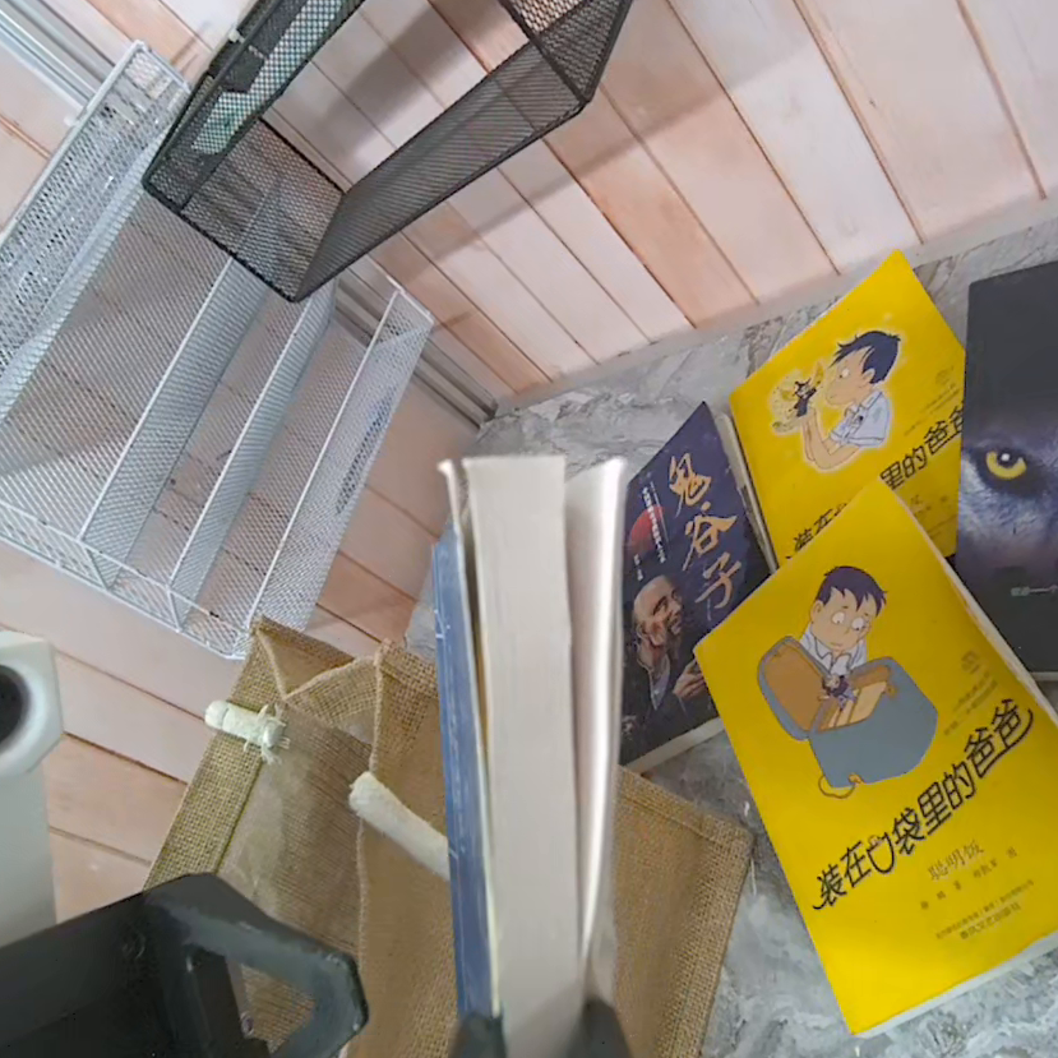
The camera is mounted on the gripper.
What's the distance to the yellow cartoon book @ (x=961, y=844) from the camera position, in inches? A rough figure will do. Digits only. 15
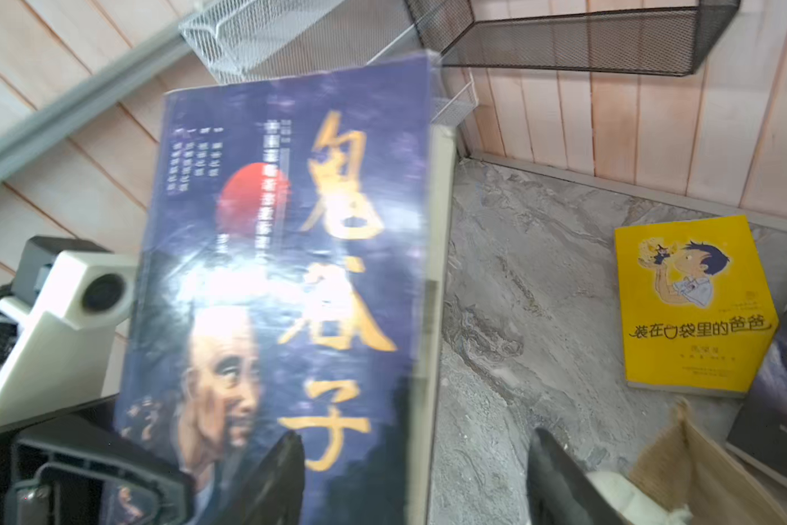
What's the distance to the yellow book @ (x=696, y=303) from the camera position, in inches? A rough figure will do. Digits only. 17
